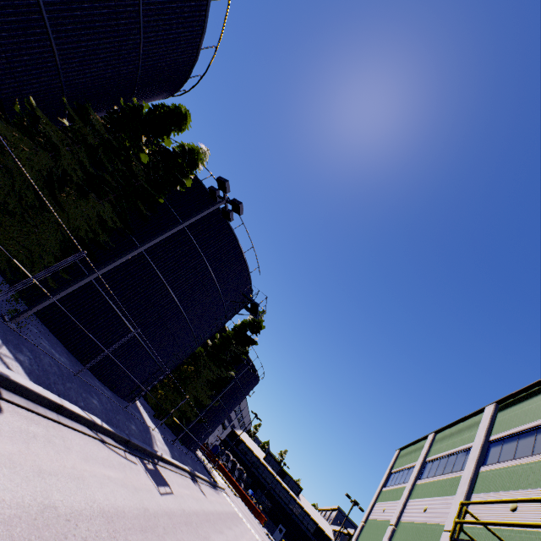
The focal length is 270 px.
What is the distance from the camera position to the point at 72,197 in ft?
40.5

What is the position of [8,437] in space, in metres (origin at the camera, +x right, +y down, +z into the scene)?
(-5.01, 3.20, 5.18)

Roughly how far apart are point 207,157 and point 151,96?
14.7 ft

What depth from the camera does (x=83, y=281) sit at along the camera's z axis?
10.5 meters

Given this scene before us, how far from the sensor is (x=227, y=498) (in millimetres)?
33594

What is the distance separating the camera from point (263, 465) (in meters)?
62.8

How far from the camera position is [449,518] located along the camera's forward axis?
13297 mm

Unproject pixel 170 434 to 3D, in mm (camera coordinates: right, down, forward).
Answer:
(-10166, 16686, 27453)

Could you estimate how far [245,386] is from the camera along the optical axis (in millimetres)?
37438

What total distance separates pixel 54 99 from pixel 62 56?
6.51 feet

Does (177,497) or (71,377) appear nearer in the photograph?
(71,377)

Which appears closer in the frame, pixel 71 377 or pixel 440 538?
pixel 71 377

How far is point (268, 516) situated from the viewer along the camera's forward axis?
56.9 meters

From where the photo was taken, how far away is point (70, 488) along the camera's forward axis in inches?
226

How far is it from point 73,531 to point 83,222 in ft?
38.2

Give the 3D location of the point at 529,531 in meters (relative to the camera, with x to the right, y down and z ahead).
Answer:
(8.85, 8.91, 9.24)

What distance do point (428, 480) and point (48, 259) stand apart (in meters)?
26.0

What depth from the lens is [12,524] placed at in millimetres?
3855

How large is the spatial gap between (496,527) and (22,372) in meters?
17.9

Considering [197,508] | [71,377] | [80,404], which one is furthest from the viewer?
[197,508]

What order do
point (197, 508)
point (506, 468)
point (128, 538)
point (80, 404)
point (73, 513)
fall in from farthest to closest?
point (197, 508), point (506, 468), point (80, 404), point (128, 538), point (73, 513)

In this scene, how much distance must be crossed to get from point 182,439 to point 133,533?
2894 centimetres
